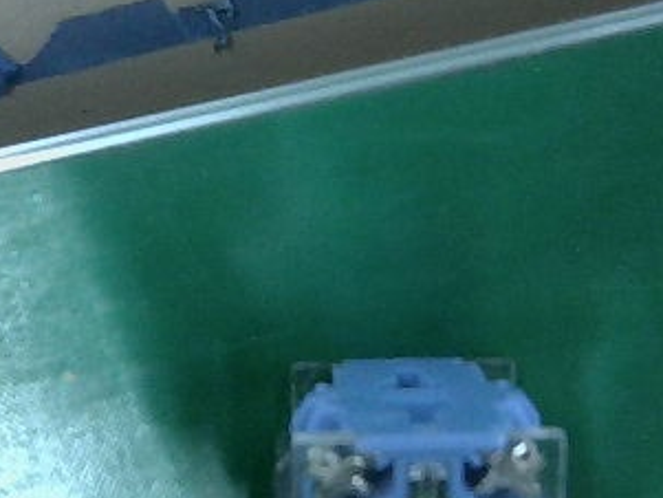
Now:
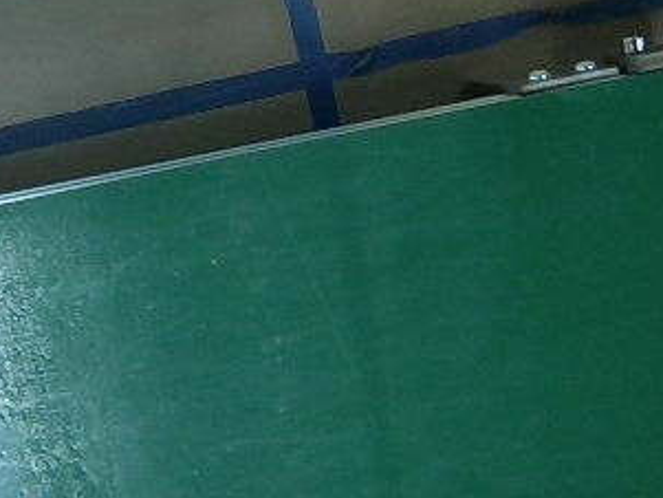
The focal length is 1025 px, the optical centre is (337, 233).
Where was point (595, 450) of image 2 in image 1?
out of view
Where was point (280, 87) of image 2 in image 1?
out of view
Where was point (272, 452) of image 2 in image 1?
out of view
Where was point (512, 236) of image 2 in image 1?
out of view
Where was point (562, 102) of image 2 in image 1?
out of view
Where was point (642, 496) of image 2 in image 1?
out of view
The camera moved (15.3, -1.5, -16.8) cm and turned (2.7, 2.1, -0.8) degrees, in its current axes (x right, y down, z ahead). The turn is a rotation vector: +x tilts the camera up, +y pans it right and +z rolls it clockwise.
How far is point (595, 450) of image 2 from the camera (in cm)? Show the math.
Same point in image 1: out of view, so can't triangulate
Estimated depth: about 33.4 cm
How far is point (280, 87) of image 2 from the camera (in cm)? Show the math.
Same point in image 1: out of view, so can't triangulate
Estimated depth: about 37.2 cm
